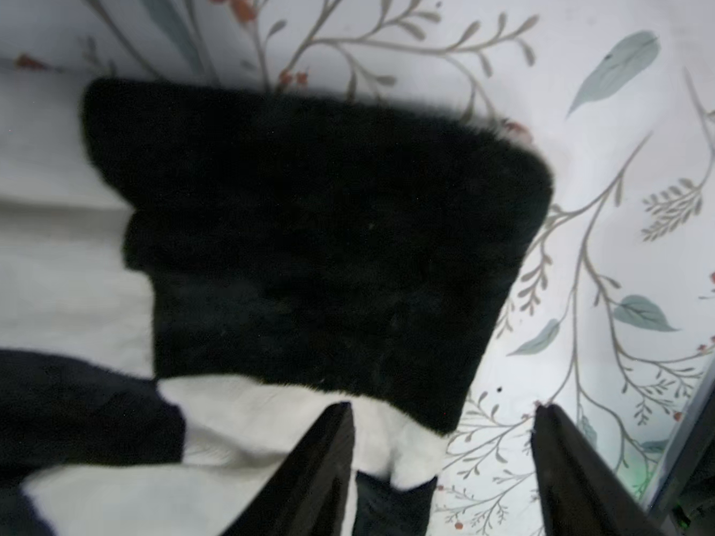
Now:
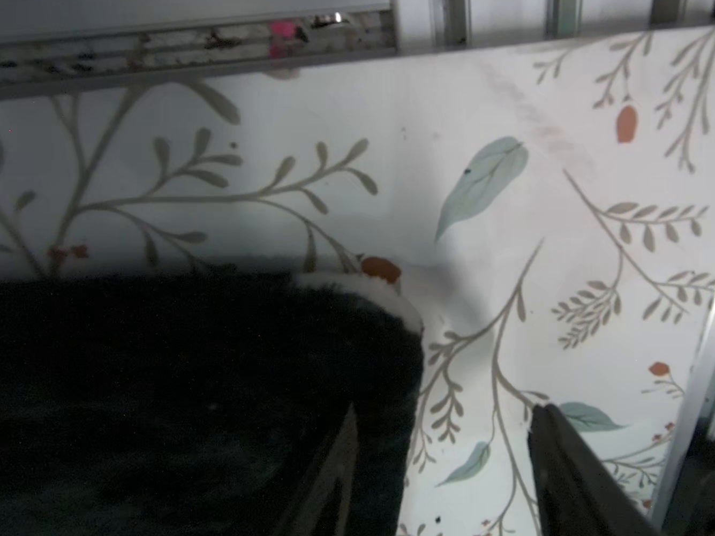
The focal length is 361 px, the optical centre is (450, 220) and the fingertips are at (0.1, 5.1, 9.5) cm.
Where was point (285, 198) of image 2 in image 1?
[463, 58]
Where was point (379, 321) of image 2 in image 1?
[526, 167]
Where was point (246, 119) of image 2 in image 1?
out of view
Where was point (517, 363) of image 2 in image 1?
[602, 246]
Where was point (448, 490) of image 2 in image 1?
[514, 361]
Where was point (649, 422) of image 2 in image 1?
[699, 330]
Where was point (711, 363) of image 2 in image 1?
out of view
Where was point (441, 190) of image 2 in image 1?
[583, 71]
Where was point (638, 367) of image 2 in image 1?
[701, 271]
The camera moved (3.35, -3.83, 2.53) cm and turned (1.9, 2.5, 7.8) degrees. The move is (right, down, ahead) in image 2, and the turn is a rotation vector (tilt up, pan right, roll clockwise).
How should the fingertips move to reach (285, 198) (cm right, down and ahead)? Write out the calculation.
In image 1: (463, 58)
Lens distortion: small
Without the rotation = (463, 58) rotated by (-1.9, -2.5, -7.8) degrees = (426, 73)
Shift in x = 426 - 285 = 141 px
Pixels from centre = 426 - 450 = -24 px
Depth = (focal length * move right - pixels from centre * move ahead) / shift = (361 * 3.35 - (-24) * 2.53) / 141 = (1209.35 - (-60.72)) / 141 = 1270.07 / 141 = 9.0 cm
Right of the camera = (x - centre x) * depth / focal length = (285 - 450) * 9.0 / 361 = -4.1 cm
Down from the camera = (y - centre y) * depth / focal length = (198 - 220) * 9.0 / 361 = -0.5 cm
From the fingertips = (right, down, depth) - fingertips = (-4.1, -0.5, 9.0) - (0.1, 5.1, 9.5) = (-4.2, -5.6, -0.5) cm
Between the fingers? no
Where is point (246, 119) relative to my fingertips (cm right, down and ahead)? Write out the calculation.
In image 1: out of view, so can't triangulate
Estimated depth: about 8.0 cm
Right of the camera = (x - centre x) * depth / focal length = (246 - 450) * 8.0 / 361 = -4.5 cm
Down from the camera = (y - centre y) * depth / focal length = (119 - 220) * 8.0 / 361 = -2.2 cm
From the fingertips = (right, down, depth) - fingertips = (-4.5, -2.2, 8.0) - (0.1, 5.1, 9.5) = (-4.6, -7.3, -1.5) cm
Between the fingers? no
